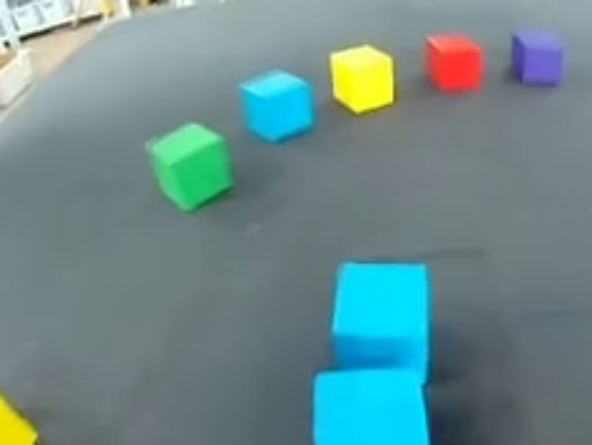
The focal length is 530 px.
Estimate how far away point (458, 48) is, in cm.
32.1
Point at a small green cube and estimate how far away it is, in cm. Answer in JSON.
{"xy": [187, 157], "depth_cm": 24.3}
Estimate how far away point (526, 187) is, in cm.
25.9
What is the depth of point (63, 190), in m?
0.285
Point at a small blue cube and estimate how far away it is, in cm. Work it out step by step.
Location: (277, 98)
Opposite edges: (247, 112), (311, 99)
Size in pixels = √((311 − 247)² + (112 − 99)²) = 65 px
Actual size ≈ 3.8 cm
Depth = focal length × actual size / size in pixels = 530 × 3.8 / 65 = 31.0 cm
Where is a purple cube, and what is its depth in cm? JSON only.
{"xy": [536, 48], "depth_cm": 32.8}
